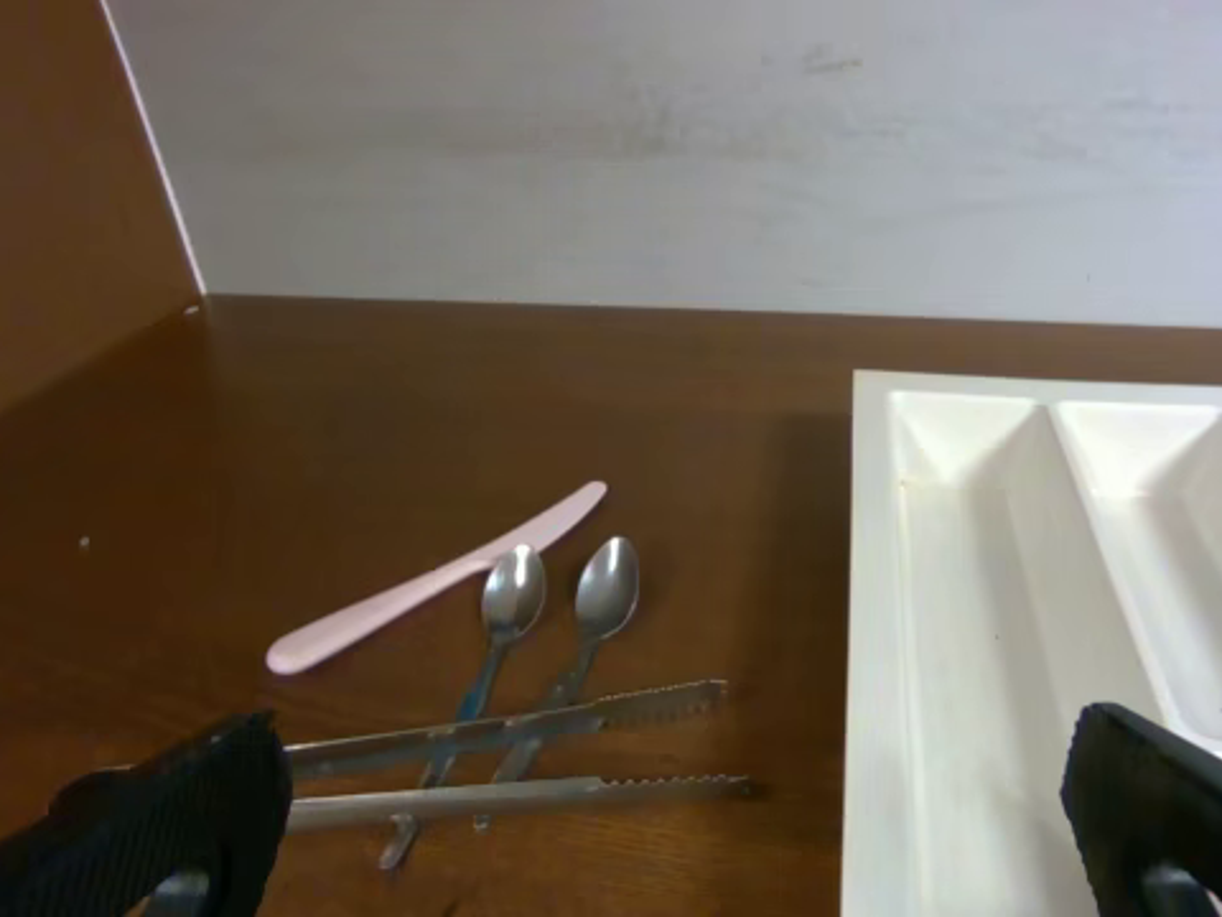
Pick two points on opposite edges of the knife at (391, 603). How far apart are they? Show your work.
Physical size ≈ 16.5 cm
Edges: (268, 666), (598, 500)
Size in the image = √((598 − 268)² + (666 − 500)²) = 369 px
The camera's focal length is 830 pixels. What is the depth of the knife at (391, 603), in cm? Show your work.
Distance from the camera = focal length × physical size ÷ size in the image = 830 × 16.5 ÷ 369 = 37.1 cm
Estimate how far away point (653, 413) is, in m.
0.497
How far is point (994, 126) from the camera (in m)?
0.522
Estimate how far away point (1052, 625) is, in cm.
33.7
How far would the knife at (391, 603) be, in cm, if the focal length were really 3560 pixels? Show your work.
Distance from the camera = focal length × physical size ÷ size in the image = 3560 × 16.5 ÷ 369 = 159.2 cm
